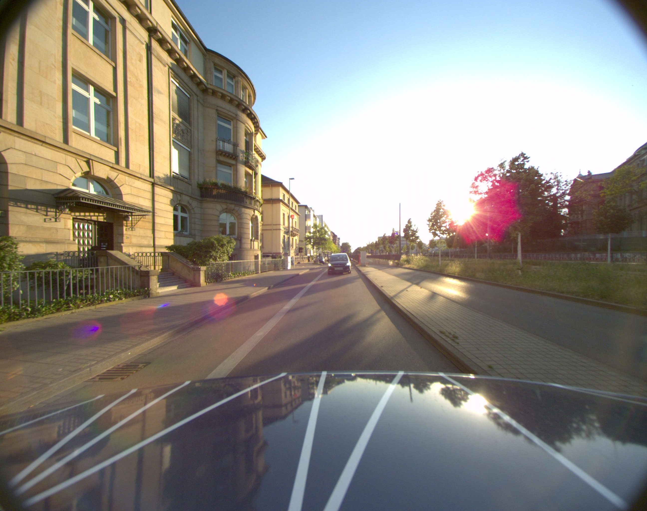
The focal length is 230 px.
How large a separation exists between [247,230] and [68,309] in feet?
43.6

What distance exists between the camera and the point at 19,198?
7.25 meters

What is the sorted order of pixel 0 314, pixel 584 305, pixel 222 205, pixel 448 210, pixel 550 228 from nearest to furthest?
pixel 0 314 → pixel 584 305 → pixel 222 205 → pixel 448 210 → pixel 550 228

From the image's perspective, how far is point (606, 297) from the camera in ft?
20.1

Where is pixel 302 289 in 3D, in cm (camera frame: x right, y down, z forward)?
(-109, 156, 1128)

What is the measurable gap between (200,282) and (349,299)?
6932mm

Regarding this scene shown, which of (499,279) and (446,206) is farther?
(446,206)

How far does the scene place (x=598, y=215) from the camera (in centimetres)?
2017

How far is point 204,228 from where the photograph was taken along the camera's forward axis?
16.1 metres

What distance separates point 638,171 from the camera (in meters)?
36.8

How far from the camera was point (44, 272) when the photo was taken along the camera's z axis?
615cm

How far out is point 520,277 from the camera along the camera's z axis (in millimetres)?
11390

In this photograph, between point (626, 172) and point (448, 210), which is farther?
point (626, 172)

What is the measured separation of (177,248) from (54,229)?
4069 mm

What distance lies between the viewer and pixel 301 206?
55784mm

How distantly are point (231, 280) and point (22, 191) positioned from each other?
8097mm

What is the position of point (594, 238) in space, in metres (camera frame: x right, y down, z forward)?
(41.66, -2.95, 35.11)

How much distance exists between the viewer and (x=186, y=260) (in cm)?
1189

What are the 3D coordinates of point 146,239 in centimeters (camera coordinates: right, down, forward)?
(-928, -97, 1182)

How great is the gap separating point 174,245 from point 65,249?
5442mm

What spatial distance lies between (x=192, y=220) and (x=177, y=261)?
6139 millimetres

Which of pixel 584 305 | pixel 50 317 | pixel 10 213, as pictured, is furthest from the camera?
pixel 10 213
